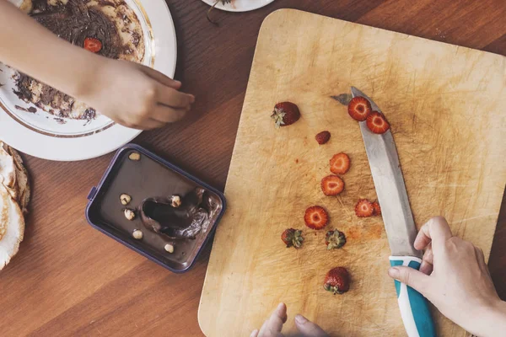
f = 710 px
What depth would a depth sensor at the camera report for the knife blade near <389, 188>? Measure in centimeters. Number only.

78.1

The plastic container — depth? Measure in centimeters. Number only.

79.3

If I drew a straight line from the knife blade near <389, 188> to the plastic container near <142, 189>, how long would it be? Measure in centimeters. Number only.

27.5

i need the depth for the spot at <378, 104>
Measure in centimeters. Number only.

78.8

what depth is the spot at <208, 96> at
Measure in centimeters. Number only.

80.1

Judging from the image, how far is the spot at <208, 96> from the spot at <378, 104>? Measure in centimeters. Number only.

19.0

